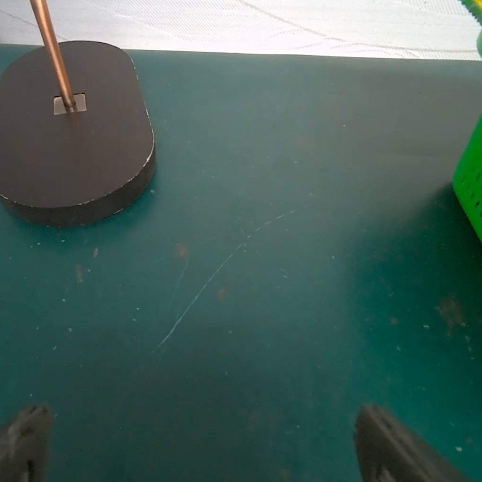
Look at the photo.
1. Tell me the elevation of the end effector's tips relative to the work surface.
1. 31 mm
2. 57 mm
2. 57 mm
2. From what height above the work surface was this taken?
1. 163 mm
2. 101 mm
1. 163 mm
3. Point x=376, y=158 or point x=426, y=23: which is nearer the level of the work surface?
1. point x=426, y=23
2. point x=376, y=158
2. point x=376, y=158
